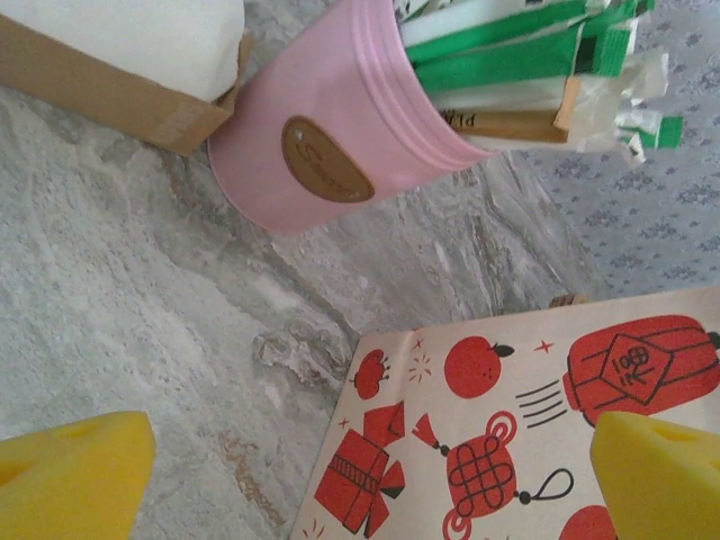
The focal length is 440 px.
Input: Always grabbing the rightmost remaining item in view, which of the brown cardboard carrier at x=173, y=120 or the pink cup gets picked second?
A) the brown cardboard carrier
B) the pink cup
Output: A)
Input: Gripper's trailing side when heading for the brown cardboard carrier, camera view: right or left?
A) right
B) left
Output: A)
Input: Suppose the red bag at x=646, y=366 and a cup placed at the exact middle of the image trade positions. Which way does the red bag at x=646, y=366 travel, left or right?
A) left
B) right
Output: A)
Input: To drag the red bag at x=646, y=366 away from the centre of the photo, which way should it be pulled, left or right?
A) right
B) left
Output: A)
